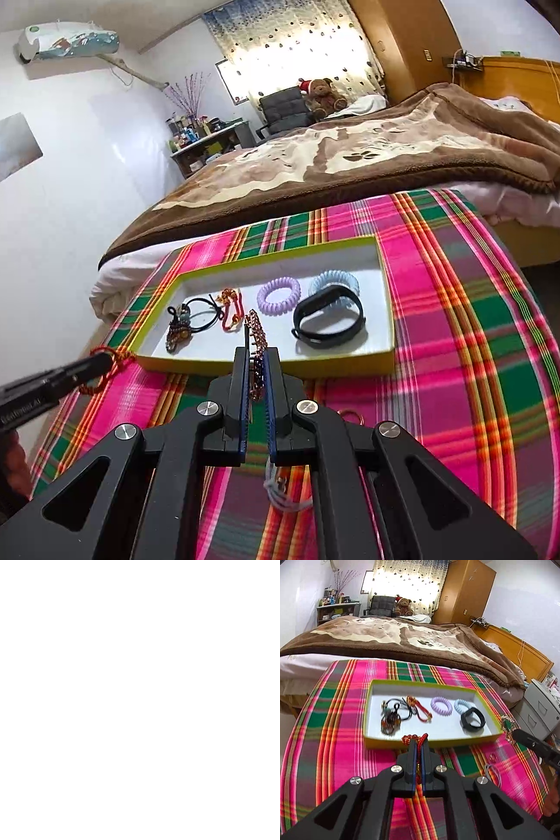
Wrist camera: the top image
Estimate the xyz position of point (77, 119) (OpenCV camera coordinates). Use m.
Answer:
(-1.391, -1.177, 1.205)

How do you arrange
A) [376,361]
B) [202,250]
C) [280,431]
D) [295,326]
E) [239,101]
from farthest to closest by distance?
[239,101], [202,250], [295,326], [376,361], [280,431]

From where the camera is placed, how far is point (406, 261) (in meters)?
0.27

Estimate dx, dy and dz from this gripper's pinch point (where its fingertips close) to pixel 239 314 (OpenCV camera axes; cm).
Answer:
(-3.5, -0.2, 16.8)

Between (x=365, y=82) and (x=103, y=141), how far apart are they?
2.31 m

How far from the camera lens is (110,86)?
1.47m

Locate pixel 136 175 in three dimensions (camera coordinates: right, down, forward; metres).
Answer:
(-1.134, -0.867, 1.792)

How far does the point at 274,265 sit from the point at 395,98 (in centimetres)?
240.1

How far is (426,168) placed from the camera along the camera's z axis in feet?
1.50

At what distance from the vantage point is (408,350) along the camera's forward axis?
19.3 centimetres

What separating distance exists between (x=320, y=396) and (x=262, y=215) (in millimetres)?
476

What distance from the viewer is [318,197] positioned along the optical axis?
1.801 ft

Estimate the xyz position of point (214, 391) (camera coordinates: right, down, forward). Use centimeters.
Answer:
(-2.3, 4.0, 8.6)

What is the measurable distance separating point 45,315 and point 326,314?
147.9cm

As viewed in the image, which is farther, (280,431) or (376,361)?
(376,361)

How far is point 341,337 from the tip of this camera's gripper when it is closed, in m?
0.11

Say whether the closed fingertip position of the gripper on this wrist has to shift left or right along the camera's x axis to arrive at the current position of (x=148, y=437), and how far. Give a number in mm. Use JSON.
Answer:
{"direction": "left", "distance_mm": 28}

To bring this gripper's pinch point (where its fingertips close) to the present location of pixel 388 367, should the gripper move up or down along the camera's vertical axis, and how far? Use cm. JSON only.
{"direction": "down", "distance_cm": 2.3}

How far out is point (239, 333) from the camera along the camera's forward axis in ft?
0.90

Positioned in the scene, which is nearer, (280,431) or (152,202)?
(280,431)

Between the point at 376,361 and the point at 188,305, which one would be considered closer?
the point at 376,361

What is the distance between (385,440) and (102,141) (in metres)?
2.22

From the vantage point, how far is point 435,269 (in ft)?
0.81

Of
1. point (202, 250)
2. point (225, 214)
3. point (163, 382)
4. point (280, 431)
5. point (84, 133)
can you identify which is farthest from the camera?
point (84, 133)

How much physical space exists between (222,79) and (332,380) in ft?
9.50

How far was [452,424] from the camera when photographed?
134 millimetres

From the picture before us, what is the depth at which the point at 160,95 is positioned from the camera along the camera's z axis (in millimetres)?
2136
